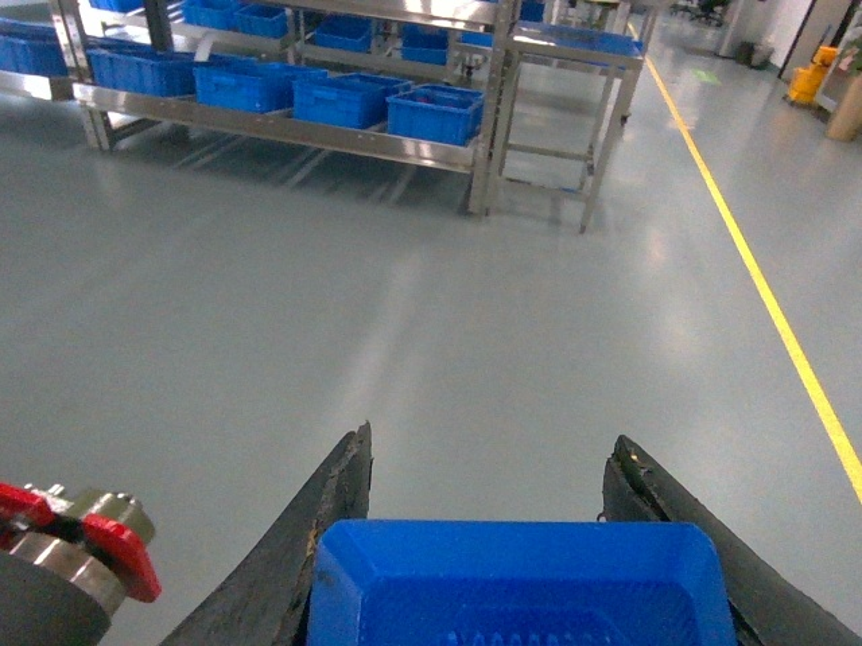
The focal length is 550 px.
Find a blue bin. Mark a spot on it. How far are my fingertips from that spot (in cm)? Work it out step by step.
Where the fingertips would meet: at (492, 459), depth ~ 10.0 cm
Blue bin: at (396, 582), depth ~ 6.2 cm
Ahead = object depth - fingertip depth = 6.2 - 10.0 = -3.8 cm
Right of the fingertips ~ -1.4 cm
Down from the fingertips ~ 0.5 cm
Distance = sqrt(ahead**2 + right**2 + down**2) = sqrt((-3.8)**2 + (-1.4)**2 + 0.5**2) = 4.1 cm
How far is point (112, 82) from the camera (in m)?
2.460
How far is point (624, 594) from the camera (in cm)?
7.1
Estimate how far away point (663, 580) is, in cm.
7.2
